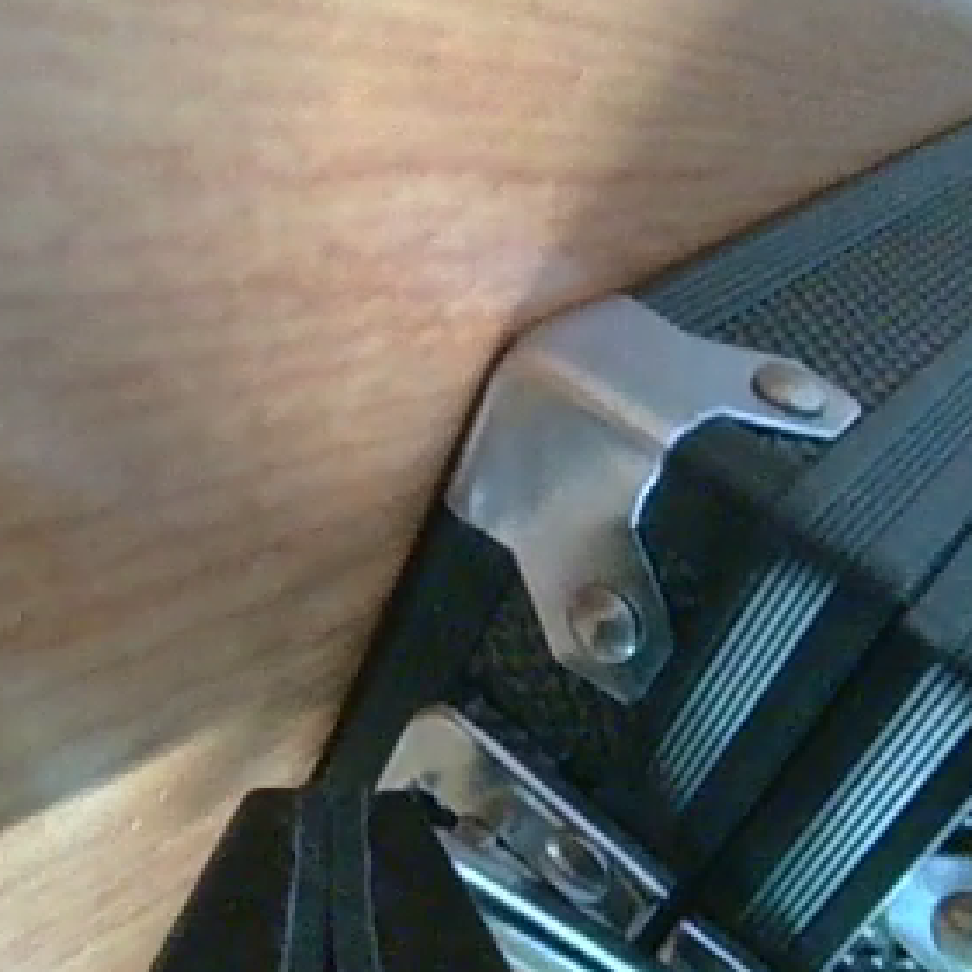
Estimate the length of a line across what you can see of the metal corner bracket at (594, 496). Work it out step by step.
True size ≈ 2.5 cm
Edges: (525, 586), (715, 342)
Size in the image = √((715 − 525)² + (586 − 342)²) = 309 px
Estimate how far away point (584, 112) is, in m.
0.090
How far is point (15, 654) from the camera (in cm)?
6.9
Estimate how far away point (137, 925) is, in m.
0.109
